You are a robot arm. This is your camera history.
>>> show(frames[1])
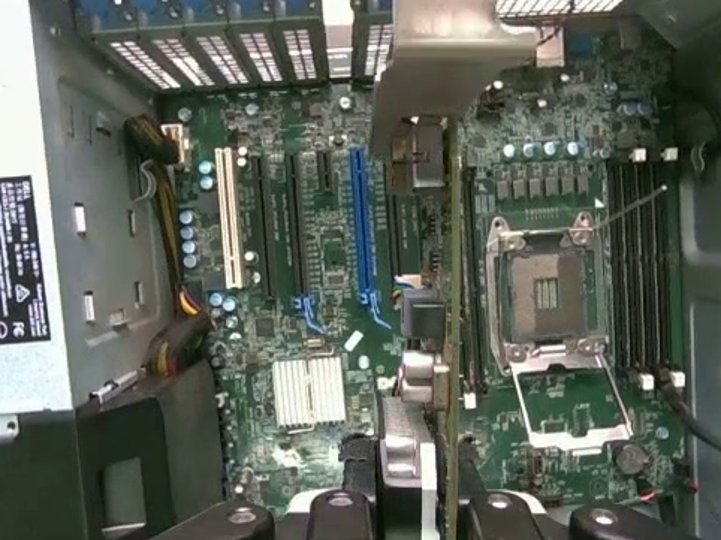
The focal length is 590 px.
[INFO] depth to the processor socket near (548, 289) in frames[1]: 14.9 inches
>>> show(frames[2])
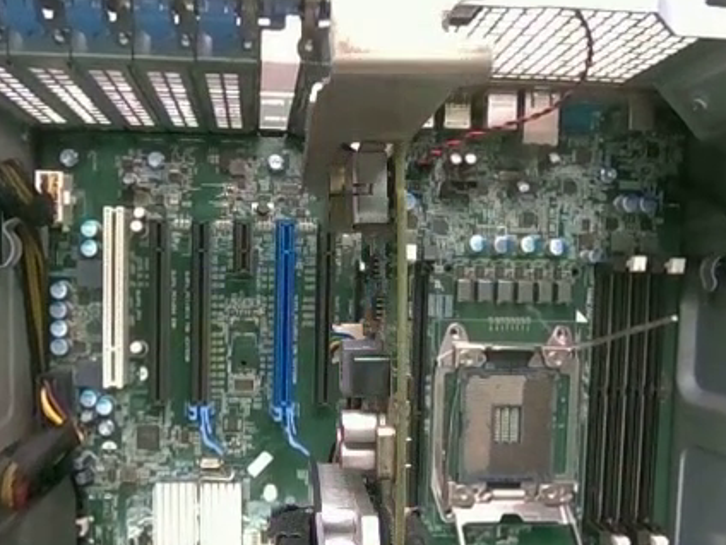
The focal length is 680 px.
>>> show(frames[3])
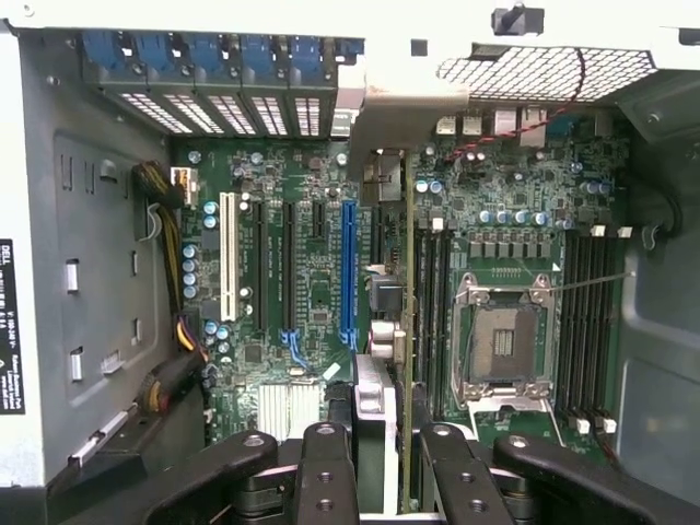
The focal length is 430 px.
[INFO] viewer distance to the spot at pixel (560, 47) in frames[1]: 13.6 inches
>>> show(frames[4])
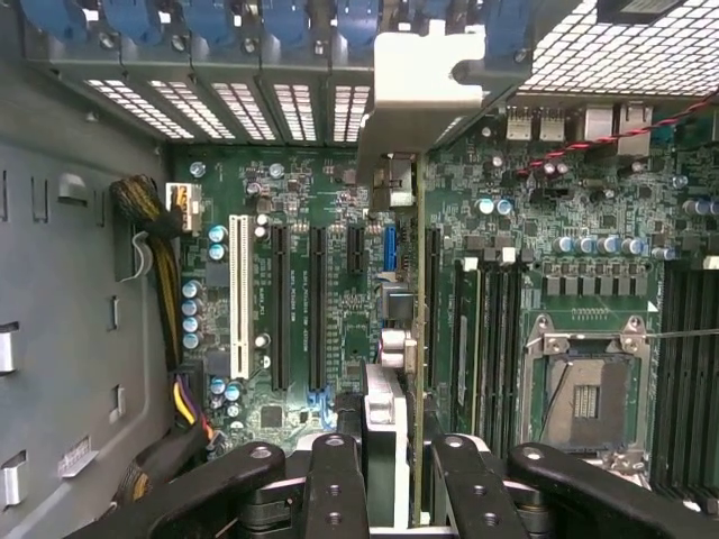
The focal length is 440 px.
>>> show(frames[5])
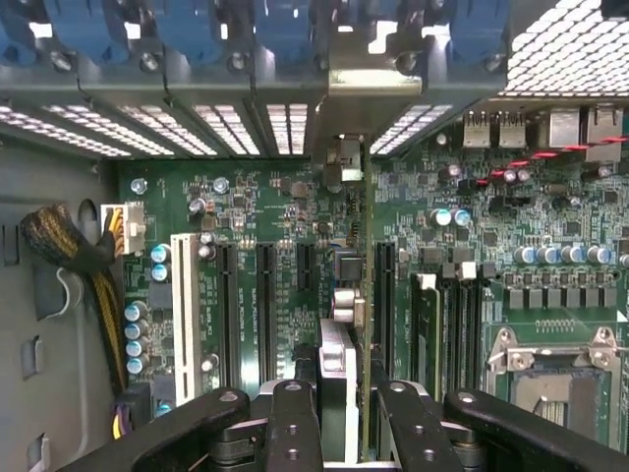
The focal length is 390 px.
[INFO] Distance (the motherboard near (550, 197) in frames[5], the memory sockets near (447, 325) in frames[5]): 3.5 inches
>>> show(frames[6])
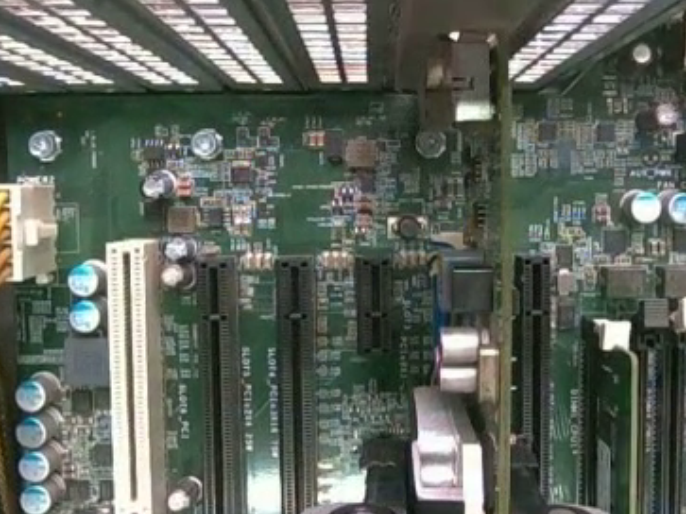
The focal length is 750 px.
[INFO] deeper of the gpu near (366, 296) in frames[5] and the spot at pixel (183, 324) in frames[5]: The spot at pixel (183, 324) in frames[5]
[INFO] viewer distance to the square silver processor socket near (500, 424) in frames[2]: 13.8 inches
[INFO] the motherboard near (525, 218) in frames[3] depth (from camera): 12.2 inches
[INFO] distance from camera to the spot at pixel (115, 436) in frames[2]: 12.6 inches
